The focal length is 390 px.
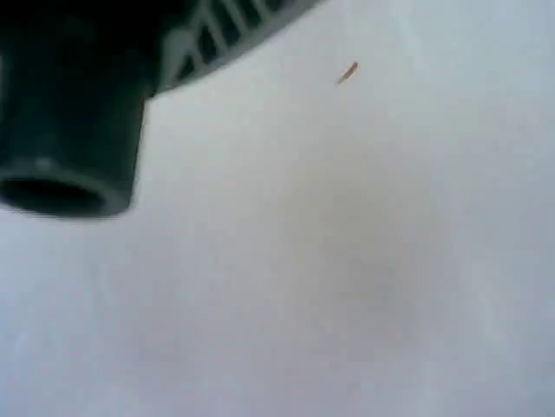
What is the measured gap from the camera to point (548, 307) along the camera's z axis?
0.584 ft

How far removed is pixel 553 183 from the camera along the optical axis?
16.8 cm

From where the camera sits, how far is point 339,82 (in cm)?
17.6

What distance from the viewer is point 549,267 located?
0.175 metres

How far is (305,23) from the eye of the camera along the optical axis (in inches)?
6.86

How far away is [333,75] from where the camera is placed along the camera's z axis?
0.578ft

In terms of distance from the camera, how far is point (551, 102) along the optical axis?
16.2 centimetres

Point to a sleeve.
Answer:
(70,130)
